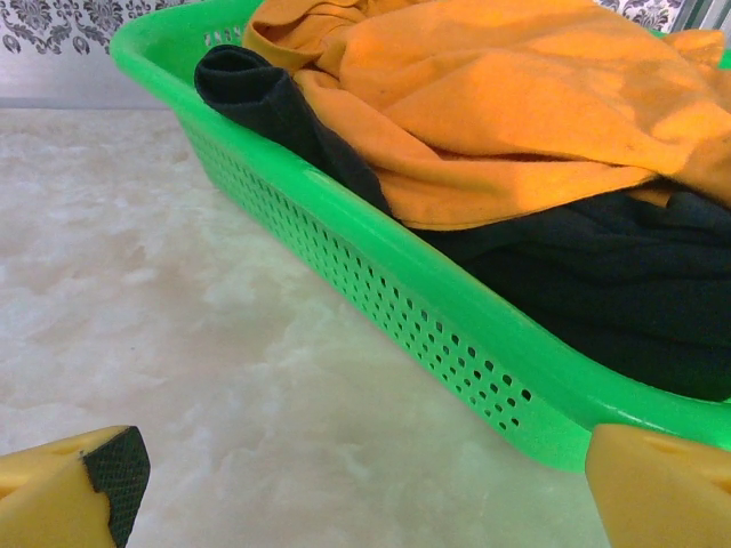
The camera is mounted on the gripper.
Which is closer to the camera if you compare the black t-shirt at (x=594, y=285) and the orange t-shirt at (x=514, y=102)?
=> the black t-shirt
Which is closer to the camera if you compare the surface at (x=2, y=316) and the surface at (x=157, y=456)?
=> the surface at (x=157, y=456)
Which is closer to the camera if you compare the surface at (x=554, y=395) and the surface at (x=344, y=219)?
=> the surface at (x=554, y=395)
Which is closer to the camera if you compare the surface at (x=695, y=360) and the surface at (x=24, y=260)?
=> the surface at (x=695, y=360)
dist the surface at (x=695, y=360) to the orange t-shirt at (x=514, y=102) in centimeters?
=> 11.3 cm
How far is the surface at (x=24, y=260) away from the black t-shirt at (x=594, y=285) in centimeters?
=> 29.7 cm
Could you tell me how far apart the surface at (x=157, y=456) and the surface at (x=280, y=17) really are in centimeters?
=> 26.1 cm
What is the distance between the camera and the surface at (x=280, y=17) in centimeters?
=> 28.3 cm
